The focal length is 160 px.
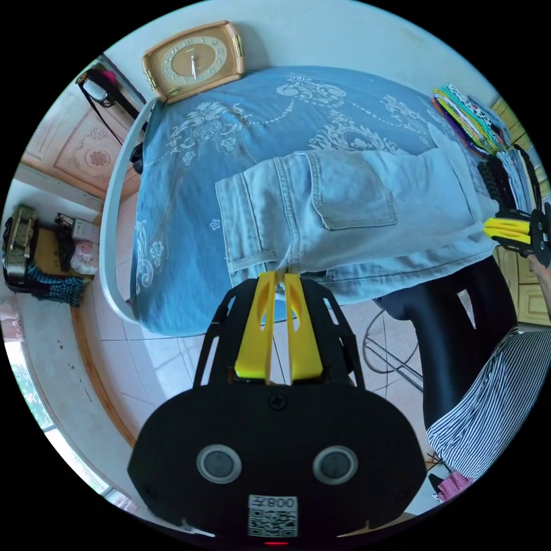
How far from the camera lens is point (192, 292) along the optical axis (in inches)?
12.85

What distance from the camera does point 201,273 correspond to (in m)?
0.326

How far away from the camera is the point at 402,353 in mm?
874

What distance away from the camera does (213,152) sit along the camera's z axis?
343 mm

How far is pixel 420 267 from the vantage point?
28.6cm

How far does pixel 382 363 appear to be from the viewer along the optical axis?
886 mm

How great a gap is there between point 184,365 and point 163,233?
42.48 inches

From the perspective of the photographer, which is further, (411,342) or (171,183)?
(411,342)

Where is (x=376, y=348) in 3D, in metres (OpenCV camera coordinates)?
(0.640, 0.447, 0.883)

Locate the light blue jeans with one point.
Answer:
(356,218)

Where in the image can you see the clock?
[193,57]

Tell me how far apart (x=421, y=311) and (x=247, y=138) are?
0.675 meters

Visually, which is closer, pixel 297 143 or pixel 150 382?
pixel 297 143

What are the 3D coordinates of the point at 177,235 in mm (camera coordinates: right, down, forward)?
(-245, -107, 334)

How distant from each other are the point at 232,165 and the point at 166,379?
1534 millimetres

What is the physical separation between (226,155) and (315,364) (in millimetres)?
488

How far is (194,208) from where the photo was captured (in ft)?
1.100

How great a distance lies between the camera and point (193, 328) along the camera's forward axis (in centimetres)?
33.8
